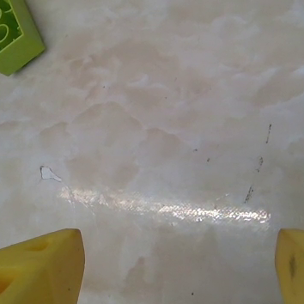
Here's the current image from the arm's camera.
gripper to the long brick at x=2, y=21: go left or go right? Answer in a sentence.
Answer:
The side of the gripper that the long brick at x=2, y=21 is on is the left.
What's the approach distance from the fingertips to the long brick at x=2, y=21? [millimetres] No need to be exact. Answer in a sentence.
Answer:
Only counting the approach direction, the long brick at x=2, y=21 is forward of the fingertip plane by 148 mm.
Tell me whether the hand should shift up or down, as the wrist camera sees it, to point at the long brick at x=2, y=21. Answer in a sentence.
Answer:
To line up on the long brick at x=2, y=21, the camera view shows the gripper should go up.
